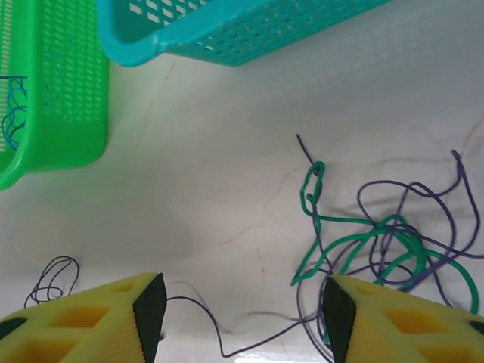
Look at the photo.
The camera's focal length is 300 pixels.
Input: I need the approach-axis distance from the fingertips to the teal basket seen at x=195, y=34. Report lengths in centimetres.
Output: Approx. 9.9 centimetres.
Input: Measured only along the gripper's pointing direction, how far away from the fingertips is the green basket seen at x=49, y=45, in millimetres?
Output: Approx. 209 millimetres.
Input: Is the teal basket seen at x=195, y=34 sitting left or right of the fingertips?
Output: Left.
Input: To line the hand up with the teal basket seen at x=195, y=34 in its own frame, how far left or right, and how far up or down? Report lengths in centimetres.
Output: 2.5 centimetres left; 7.2 centimetres up.
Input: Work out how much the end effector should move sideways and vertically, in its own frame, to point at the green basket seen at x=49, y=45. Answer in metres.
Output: 0.168 metres left; 0.063 metres up.
